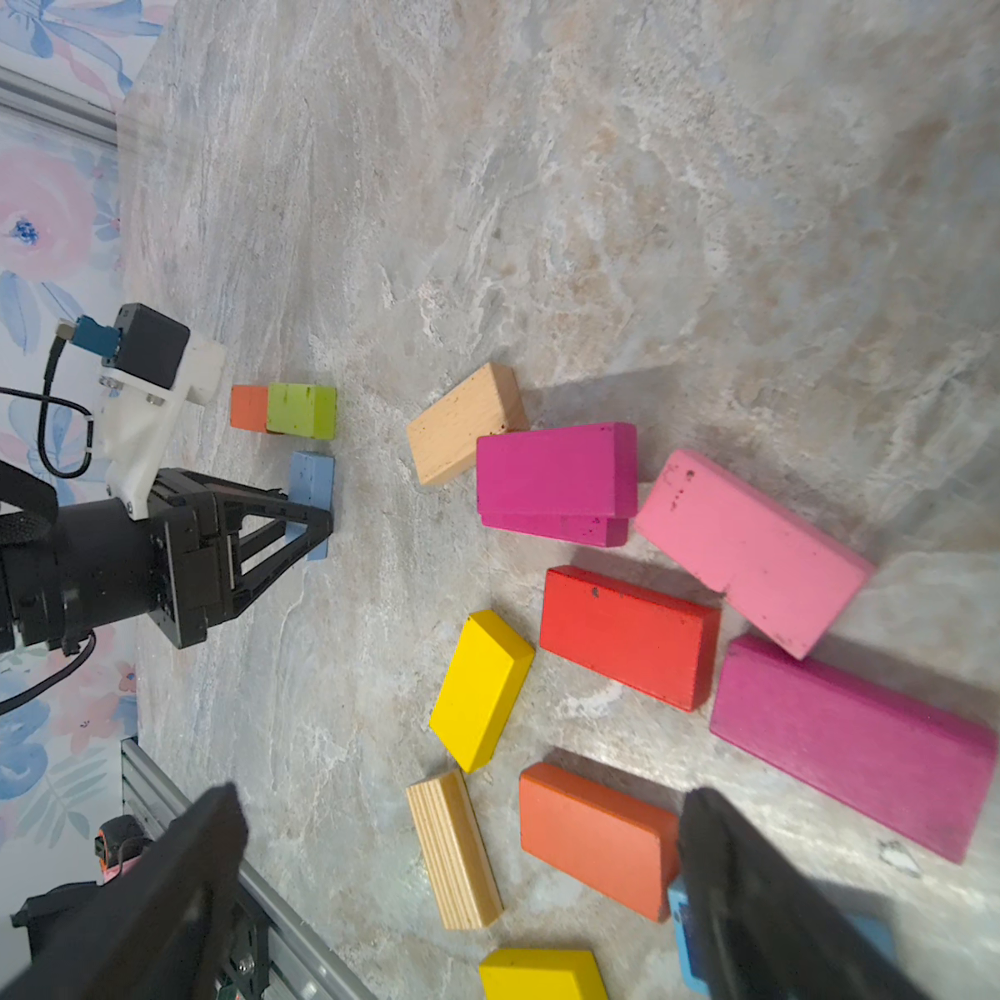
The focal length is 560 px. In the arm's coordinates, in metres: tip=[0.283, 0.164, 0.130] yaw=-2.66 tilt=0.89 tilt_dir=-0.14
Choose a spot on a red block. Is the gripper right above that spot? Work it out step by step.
Red block: pixel (642, 637)
Going straight down, the gripper lands at: (722, 683)
Offset right in the image: about -0.027 m
Offset up in the image: about 0.009 m
Image right, in the arm's axes = (cos(yaw), sin(yaw)) = (cos(-2.66), sin(-2.66)) = (-0.886, -0.463)
Image up, in the arm's axes = (-sin(yaw), cos(yaw)) = (0.463, -0.886)
Move = offset right * image right + offset up * image up = -0.027 * (-0.886, -0.463) + 0.009 * (0.463, -0.886) = (0.028, 0.005) m
New position = tip + move = (0.283, 0.164) + (0.028, 0.005) = (0.311, 0.169) m
Distance to move = sqrt(0.028^2 + 0.005^2) = 0.028 m
Lined up (within 0.02 m)? 0.028 >= 0.02, so no
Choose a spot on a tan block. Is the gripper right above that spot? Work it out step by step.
Tan block: pixel (481, 407)
Going straight down, the gripper lands at: (722, 683)
Offset right in the image: about -0.100 m
Offset up in the image: about 0.088 m
Image right, in the arm's axes = (cos(yaw), sin(yaw)) = (cos(-2.66), sin(-2.66)) = (-0.886, -0.463)
Image up, in the arm's axes = (-sin(yaw), cos(yaw)) = (0.463, -0.886)
Move = offset right * image right + offset up * image up = -0.100 * (-0.886, -0.463) + 0.088 * (0.463, -0.886) = (0.129, -0.032) m
New position = tip + move = (0.283, 0.164) + (0.129, -0.032) = (0.412, 0.132) m
Distance to move = sqrt(0.129^2 + (-0.032)^2) = 0.133 m
Lined up (within 0.02 m)? 0.133 >= 0.02, so no
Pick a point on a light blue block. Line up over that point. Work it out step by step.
Light blue block: pixel (308, 467)
Going straight down, the gripper lands at: (722, 683)
Offset right in the image: about -0.243 m
Offset up in the image: about 0.071 m
Image right, in the arm's axes = (cos(yaw), sin(yaw)) = (cos(-2.66), sin(-2.66)) = (-0.886, -0.463)
Image up, in the arm's axes = (-sin(yaw), cos(yaw)) = (0.463, -0.886)
Move = offset right * image right + offset up * image up = -0.243 * (-0.886, -0.463) + 0.071 * (0.463, -0.886) = (0.248, 0.050) m
New position = tip + move = (0.283, 0.164) + (0.248, 0.050) = (0.531, 0.214) m
Distance to move = sqrt(0.248^2 + 0.050^2) = 0.253 m
Lined up before moving (within 0.02 m)? 0.253 >= 0.02, so no
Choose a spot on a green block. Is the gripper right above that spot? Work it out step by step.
Green block: pixel (302, 407)
Going straight down, the gripper lands at: (722, 683)
Offset right in the image: about -0.248 m
Offset up in the image: about 0.104 m
Image right, in the arm's axes = (cos(yaw), sin(yaw)) = (cos(-2.66), sin(-2.66)) = (-0.886, -0.463)
Image up, in the arm's axes = (-sin(yaw), cos(yaw)) = (0.463, -0.886)
Move = offset right * image right + offset up * image up = -0.248 * (-0.886, -0.463) + 0.104 * (0.463, -0.886) = (0.268, 0.023) m
New position = tip + move = (0.283, 0.164) + (0.268, 0.023) = (0.551, 0.187) m
Distance to move = sqrt(0.268^2 + 0.023^2) = 0.269 m
Lined up (within 0.02 m)? 0.269 >= 0.02, so no
